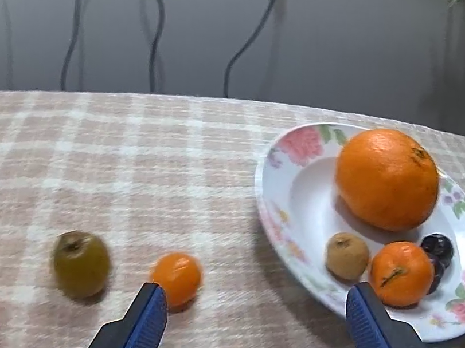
Prompt: Compared to 1 cm, is the small brown fruit at pixel [348, 252] wider? Answer in JSON.
Response: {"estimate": true}

